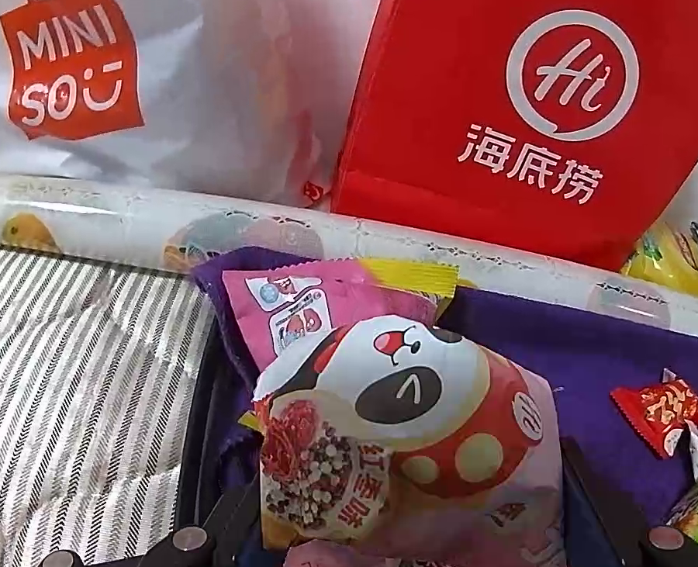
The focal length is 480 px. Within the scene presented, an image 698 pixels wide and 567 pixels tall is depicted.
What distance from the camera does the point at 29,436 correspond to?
165 millimetres

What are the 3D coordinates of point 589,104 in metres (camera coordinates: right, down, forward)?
(0.139, -0.111, 0.245)

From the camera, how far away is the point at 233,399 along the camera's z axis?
179 millimetres

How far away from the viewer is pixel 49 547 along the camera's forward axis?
0.13 metres

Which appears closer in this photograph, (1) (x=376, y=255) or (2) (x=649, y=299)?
(1) (x=376, y=255)

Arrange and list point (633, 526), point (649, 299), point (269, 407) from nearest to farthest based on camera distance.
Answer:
point (633, 526) → point (269, 407) → point (649, 299)

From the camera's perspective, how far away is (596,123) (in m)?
0.25

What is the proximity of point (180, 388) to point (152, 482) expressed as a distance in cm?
4.9

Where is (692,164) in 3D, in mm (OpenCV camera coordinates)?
(228, -88, 256)

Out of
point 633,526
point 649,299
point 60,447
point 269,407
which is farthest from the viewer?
point 649,299

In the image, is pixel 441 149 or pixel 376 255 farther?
pixel 441 149

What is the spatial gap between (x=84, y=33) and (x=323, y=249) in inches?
6.79

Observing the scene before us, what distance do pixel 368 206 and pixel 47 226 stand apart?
19.6 centimetres

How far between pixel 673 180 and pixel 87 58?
0.37m

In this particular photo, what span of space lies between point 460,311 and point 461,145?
0.334 ft

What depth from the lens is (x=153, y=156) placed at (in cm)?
23.7

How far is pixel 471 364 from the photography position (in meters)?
0.09

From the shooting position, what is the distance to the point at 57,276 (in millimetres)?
235

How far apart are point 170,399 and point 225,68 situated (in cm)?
16.1

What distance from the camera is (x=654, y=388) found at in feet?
0.80

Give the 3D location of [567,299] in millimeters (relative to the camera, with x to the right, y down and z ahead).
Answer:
(130, 8, 263)

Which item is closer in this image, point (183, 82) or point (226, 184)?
point (183, 82)

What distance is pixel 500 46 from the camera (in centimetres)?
23.2
